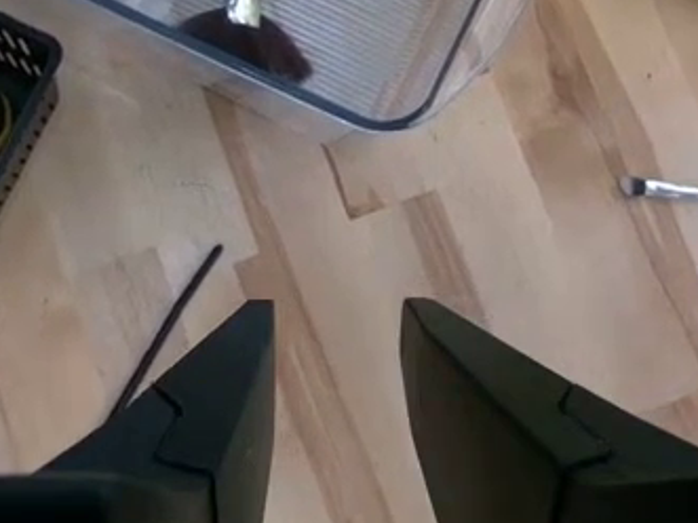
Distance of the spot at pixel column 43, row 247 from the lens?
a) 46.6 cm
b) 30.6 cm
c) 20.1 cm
b)
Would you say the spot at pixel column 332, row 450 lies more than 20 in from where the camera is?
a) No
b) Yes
a)
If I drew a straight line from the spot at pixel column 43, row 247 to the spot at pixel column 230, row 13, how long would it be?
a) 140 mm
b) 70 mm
a)
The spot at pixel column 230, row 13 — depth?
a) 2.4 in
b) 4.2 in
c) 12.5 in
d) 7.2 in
c)
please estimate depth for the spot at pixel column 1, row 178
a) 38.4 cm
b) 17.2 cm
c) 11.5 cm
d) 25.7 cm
d)
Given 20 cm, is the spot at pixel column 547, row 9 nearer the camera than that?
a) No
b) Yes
a)
